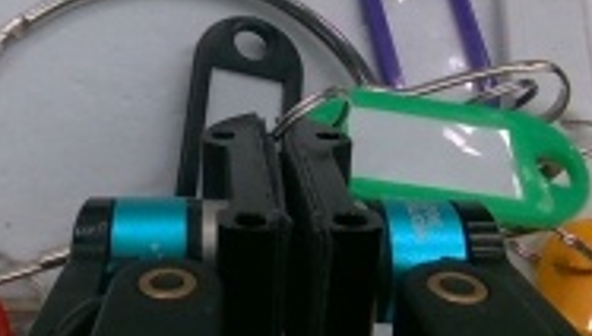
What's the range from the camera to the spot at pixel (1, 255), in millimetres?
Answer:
roughly 115 mm
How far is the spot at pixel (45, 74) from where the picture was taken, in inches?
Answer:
roughly 5.0 in
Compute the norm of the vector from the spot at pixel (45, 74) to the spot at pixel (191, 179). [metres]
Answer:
roughly 0.038 m
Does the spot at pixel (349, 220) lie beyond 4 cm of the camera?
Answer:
yep
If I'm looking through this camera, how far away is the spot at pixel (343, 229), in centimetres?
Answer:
roughly 7.9 cm
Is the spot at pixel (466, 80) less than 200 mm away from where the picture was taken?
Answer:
yep
